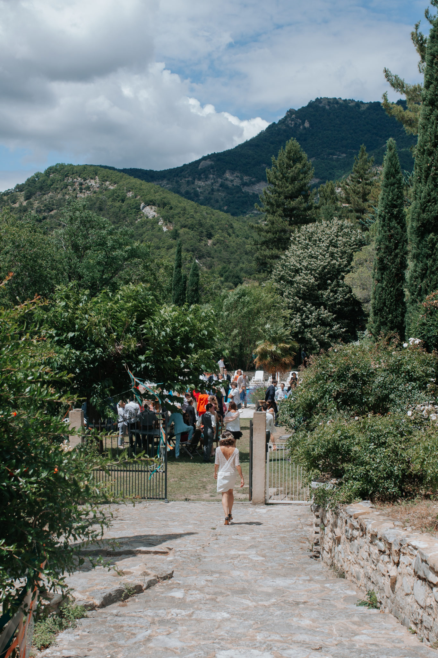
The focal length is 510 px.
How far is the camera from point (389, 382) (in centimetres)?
871

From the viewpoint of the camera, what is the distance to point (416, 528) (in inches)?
179

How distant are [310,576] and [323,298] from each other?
2850 centimetres

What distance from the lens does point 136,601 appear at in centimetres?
495

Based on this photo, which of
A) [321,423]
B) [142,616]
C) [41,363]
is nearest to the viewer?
[41,363]

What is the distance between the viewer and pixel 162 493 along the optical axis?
10633 mm

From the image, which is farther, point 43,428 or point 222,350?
point 222,350

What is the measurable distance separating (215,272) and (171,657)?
7293cm

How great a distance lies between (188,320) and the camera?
13.6 metres

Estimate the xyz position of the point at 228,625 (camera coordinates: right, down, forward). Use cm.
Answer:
(8, 249, 432)

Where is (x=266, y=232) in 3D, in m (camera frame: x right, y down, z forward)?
(4.66, -9.44, 50.12)

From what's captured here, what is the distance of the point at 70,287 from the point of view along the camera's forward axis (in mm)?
13484

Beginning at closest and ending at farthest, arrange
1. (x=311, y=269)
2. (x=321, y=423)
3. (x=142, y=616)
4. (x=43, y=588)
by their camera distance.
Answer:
(x=43, y=588) → (x=142, y=616) → (x=321, y=423) → (x=311, y=269)

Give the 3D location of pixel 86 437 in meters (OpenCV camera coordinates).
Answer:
(-0.90, 0.74, 3.49)

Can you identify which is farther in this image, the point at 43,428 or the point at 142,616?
the point at 142,616

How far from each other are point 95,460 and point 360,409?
21.4ft

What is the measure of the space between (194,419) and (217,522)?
694cm

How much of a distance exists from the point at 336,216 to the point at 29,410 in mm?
46965

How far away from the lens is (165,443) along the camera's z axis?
10.9 meters

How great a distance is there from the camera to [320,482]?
675 cm

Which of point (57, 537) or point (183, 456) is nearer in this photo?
point (57, 537)

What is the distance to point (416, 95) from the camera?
24406mm

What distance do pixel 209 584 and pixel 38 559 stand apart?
3.33m
